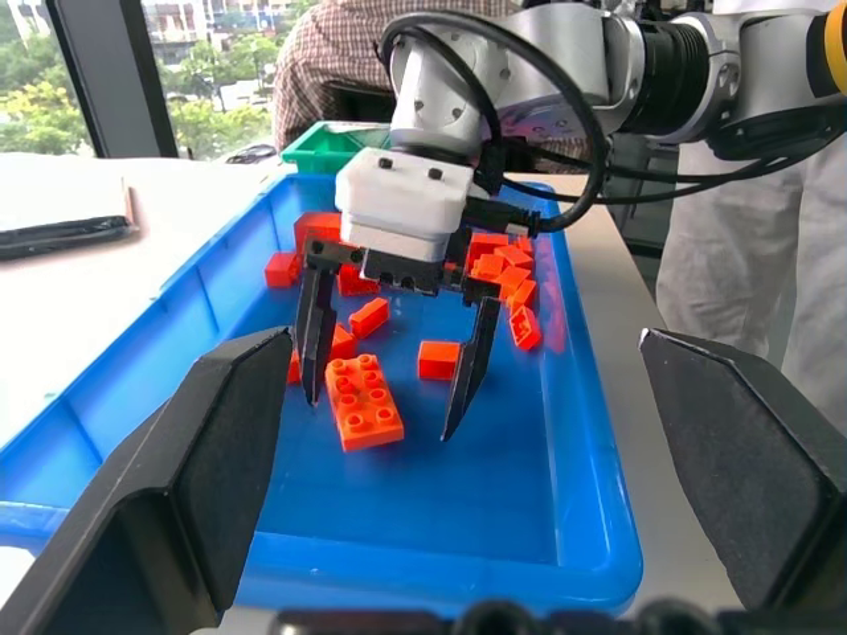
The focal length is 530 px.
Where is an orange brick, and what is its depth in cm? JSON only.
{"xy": [360, 404], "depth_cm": 26.5}
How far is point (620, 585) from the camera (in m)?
0.15
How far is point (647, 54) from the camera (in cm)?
25.2
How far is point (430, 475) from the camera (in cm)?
25.1
